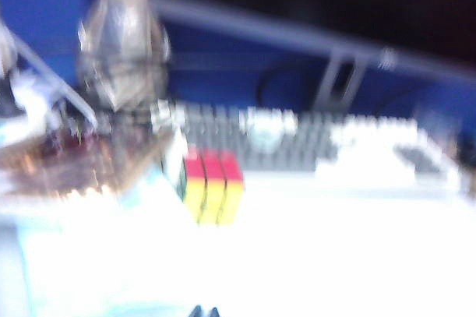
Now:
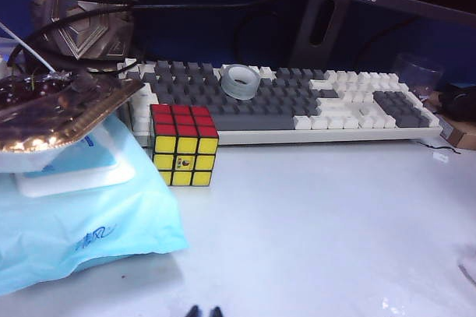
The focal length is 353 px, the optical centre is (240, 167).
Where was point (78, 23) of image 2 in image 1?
[119, 81]
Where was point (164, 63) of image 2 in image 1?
[195, 113]
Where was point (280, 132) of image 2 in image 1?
[301, 180]
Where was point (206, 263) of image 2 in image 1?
[230, 307]
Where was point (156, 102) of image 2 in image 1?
[186, 151]
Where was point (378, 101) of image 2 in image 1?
[396, 154]
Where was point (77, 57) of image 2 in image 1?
[116, 108]
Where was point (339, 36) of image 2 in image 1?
[356, 92]
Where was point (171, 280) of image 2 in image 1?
out of view
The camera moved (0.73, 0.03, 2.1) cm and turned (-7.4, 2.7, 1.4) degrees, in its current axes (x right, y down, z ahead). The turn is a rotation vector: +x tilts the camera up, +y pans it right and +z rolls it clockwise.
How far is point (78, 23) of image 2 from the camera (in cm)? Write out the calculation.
Same point in image 1: (119, 81)
Lens distortion: small
With the camera's turn undone = (119, 81) rotated by (7.4, -2.7, -1.4) degrees = (92, 32)
Disparity in x = 92 - 78 = 14 px
Pixels from centre = 92 - 240 = -148 px
Depth = (focal length * move right - pixels from centre * move ahead) / disparity = (353 * 0.73 - (-148) * 2.1) / 14 = (257.69 - (-310.8)) / 14 = 568.49 / 14 = 40.6 cm
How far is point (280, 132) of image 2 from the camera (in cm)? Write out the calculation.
Same point in image 1: (301, 180)
Lens distortion: small
With the camera's turn undone = (301, 180) rotated by (7.4, -2.7, -1.4) degrees = (284, 133)
Disparity in x = 284 - 280 = 4 px, too small to triangulate
Depth ≈ 41.4 cm
